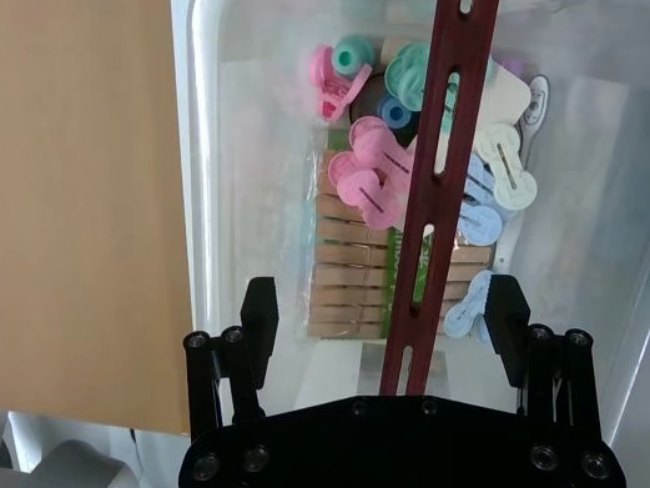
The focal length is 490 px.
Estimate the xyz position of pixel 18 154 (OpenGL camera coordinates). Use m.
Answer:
(-0.267, 0.078, -0.435)

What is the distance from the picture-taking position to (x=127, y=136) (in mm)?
413

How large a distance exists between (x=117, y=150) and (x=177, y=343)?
7.49 inches

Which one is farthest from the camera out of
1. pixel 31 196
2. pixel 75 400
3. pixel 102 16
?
pixel 75 400

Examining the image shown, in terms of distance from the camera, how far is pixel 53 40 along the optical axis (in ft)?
1.29

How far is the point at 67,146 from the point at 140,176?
67 mm

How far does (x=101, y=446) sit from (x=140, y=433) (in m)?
0.06

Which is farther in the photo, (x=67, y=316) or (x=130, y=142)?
(x=67, y=316)

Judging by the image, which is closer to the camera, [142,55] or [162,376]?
[142,55]

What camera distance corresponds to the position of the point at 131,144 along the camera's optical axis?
16.37 inches

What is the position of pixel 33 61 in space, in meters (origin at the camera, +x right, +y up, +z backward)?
(-0.235, 0.147, -0.402)

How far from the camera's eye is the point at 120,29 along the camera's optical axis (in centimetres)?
38.0

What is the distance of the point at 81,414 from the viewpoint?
53.5 centimetres

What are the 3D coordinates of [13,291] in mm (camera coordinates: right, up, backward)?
(-305, -47, -491)

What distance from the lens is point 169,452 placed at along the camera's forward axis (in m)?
0.76

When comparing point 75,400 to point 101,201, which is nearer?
point 101,201

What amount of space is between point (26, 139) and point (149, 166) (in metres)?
0.11

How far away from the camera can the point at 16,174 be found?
0.44 metres

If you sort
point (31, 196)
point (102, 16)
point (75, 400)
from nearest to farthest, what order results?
point (102, 16) → point (31, 196) → point (75, 400)

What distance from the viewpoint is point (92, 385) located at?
518 mm

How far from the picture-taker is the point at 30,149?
432mm

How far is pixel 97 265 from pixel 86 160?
9.9 centimetres

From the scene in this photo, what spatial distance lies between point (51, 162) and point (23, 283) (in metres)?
0.13
